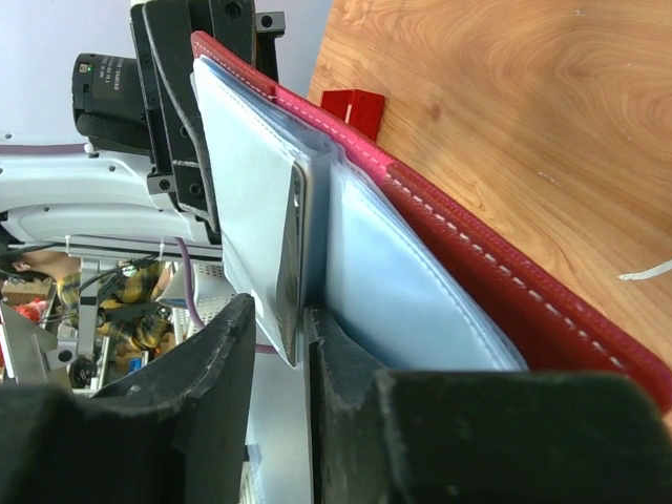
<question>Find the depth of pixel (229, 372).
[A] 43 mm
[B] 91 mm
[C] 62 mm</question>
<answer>B</answer>
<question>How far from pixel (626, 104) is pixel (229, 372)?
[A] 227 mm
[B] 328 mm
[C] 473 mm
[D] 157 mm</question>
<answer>A</answer>
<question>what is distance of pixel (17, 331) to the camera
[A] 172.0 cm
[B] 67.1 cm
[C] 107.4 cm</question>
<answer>B</answer>
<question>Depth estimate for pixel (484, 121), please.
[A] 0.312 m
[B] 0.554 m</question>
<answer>A</answer>
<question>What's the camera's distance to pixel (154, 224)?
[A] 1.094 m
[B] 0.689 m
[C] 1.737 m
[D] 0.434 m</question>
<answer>D</answer>
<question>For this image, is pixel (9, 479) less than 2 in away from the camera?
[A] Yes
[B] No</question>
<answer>A</answer>
